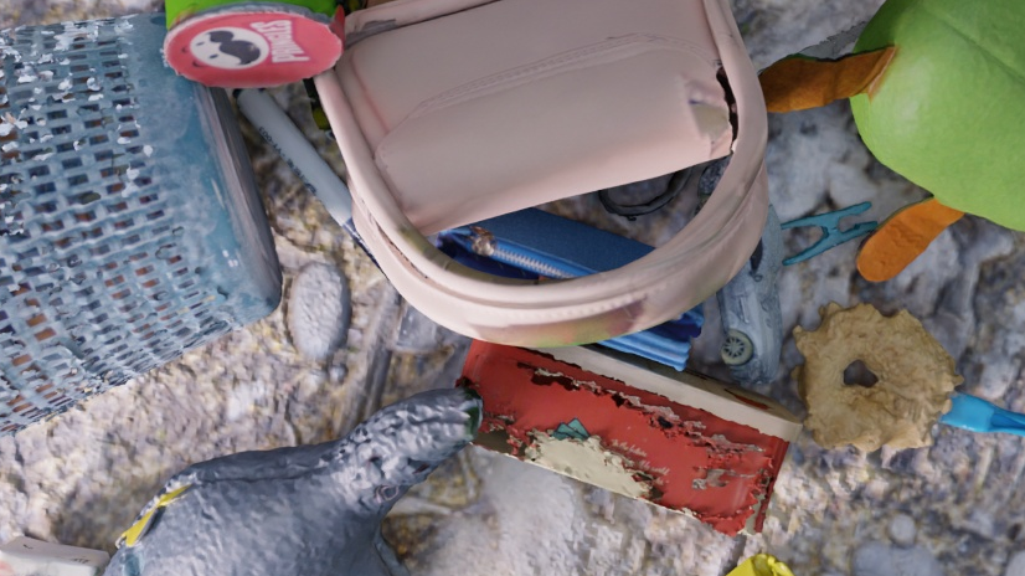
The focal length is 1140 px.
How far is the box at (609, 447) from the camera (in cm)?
58.3
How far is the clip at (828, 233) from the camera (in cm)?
61.0
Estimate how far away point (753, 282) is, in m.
0.570
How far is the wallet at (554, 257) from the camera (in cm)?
56.9
